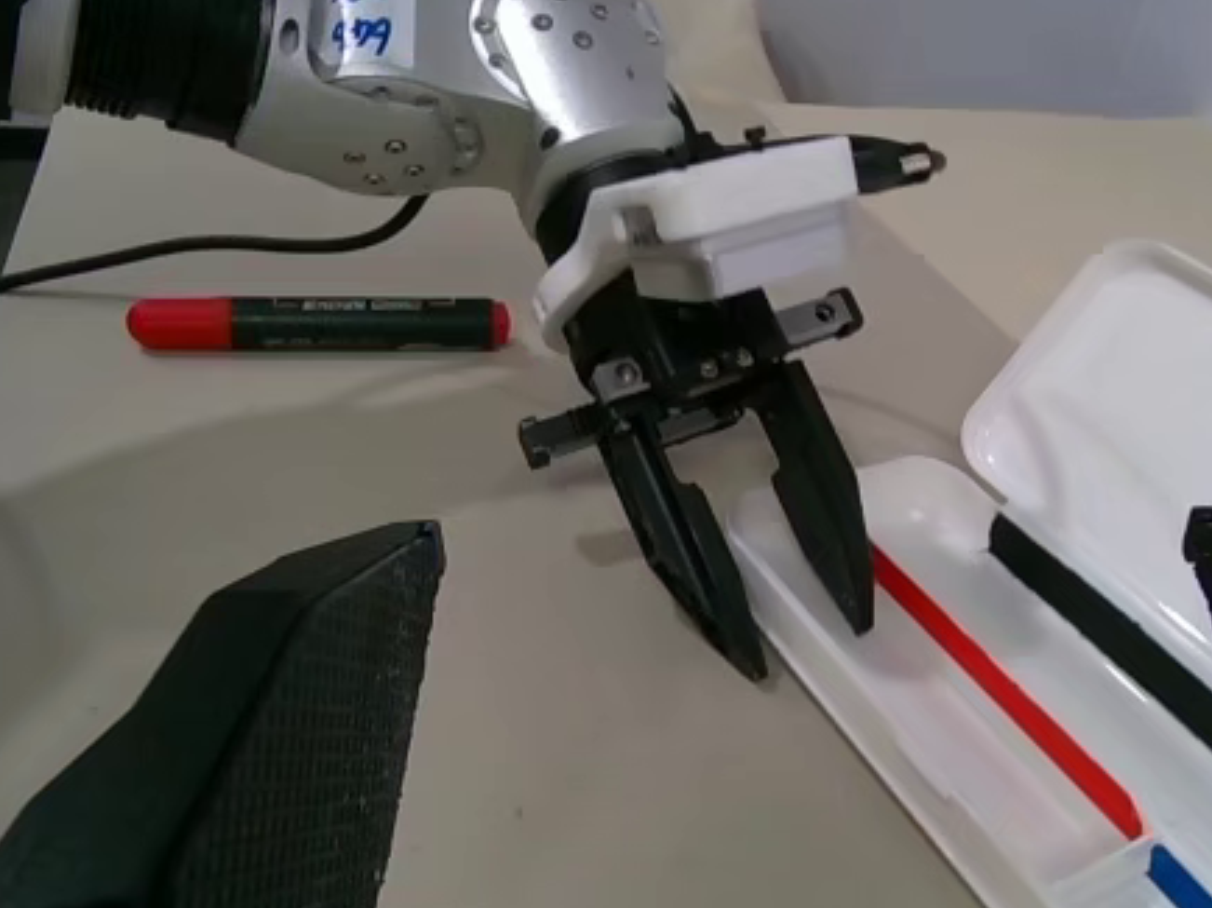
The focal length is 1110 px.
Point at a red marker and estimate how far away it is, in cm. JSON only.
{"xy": [191, 322], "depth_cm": 36.5}
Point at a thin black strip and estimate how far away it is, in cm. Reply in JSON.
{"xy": [1207, 716], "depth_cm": 27.7}
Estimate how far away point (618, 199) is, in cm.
24.4
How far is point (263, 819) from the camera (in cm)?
6.6
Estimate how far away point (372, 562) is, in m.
0.09
